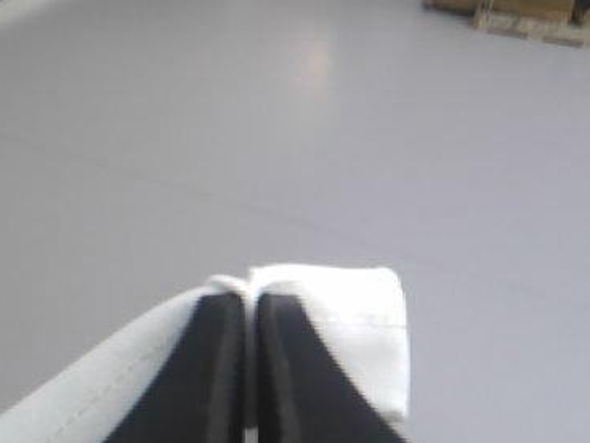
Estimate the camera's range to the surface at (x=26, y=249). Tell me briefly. About 2.14 meters.
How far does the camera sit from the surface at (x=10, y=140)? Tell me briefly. Approximately 2.61 meters.
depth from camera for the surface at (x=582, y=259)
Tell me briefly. Looks like 2.57 meters.
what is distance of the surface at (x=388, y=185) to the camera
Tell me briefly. Maybe 2.76 meters.
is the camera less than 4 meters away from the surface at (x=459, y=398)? yes
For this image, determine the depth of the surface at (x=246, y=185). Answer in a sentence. That's 2.61 meters.
